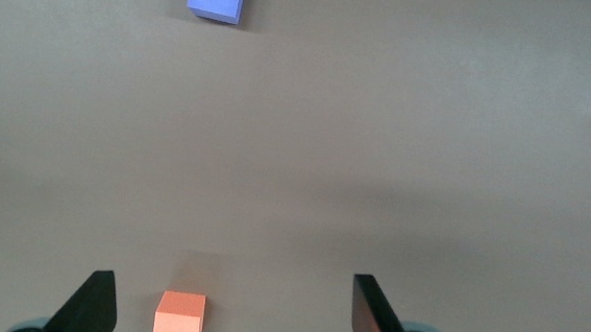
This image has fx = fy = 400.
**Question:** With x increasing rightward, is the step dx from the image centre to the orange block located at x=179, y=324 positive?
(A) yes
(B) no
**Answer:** (B)

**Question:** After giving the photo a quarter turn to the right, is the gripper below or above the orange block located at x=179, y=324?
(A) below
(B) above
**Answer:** (A)

